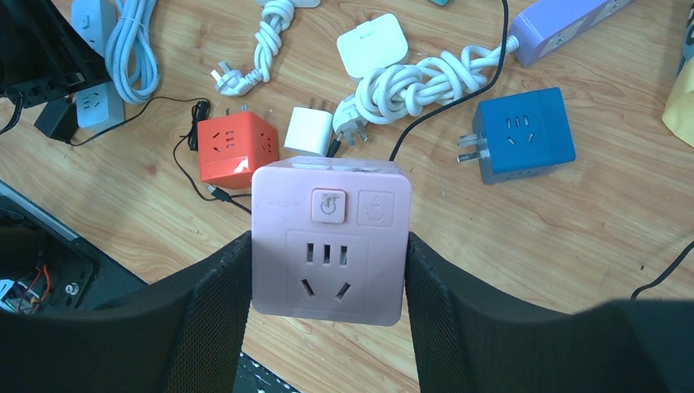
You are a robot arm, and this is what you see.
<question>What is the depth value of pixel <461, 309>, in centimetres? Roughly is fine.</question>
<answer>7 cm</answer>
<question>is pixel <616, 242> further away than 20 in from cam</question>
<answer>No</answer>
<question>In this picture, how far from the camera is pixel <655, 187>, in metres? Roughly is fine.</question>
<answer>0.29 m</answer>
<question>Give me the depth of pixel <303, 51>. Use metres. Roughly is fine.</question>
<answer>0.39 m</answer>
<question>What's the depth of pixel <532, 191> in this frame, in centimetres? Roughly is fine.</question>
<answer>31 cm</answer>
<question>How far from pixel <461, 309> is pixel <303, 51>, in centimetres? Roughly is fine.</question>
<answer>37 cm</answer>
